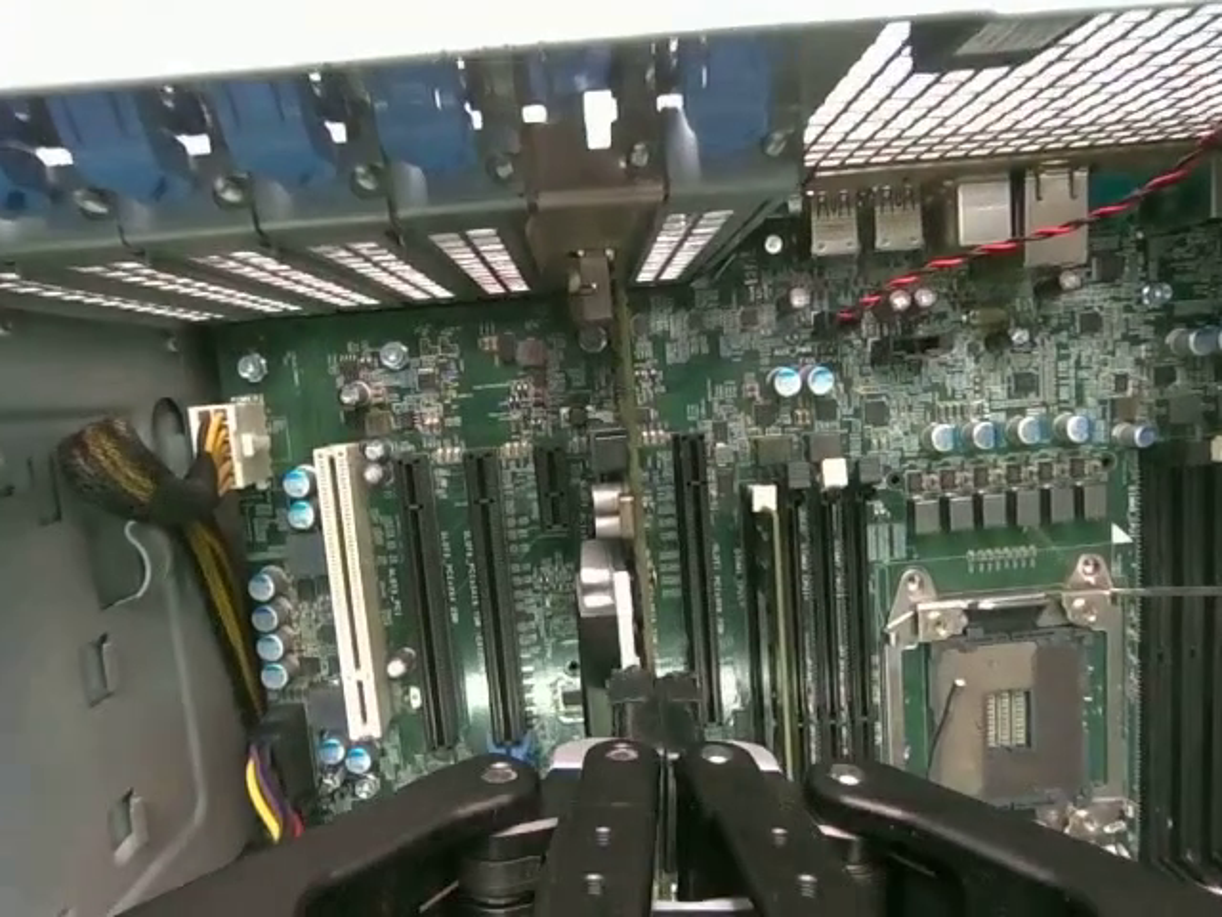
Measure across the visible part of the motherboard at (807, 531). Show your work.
Actual size ≈ 27.5 cm
Endpoints: (248, 548), (1141, 521)
Size in the image = √((1141 - 248)² + (548 - 521)²) = 893 px
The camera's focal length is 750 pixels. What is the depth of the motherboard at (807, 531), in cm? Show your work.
Depth = focal length · actual size / size in the image = 750 · 27.5 / 893 = 23.1 cm
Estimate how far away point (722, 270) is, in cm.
22.1
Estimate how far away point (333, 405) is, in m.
0.222
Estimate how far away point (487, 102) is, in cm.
10.8
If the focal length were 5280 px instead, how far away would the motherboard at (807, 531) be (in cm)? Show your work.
Depth = focal length · actual size / size in the image = 5280 · 27.5 / 893 = 162.6 cm
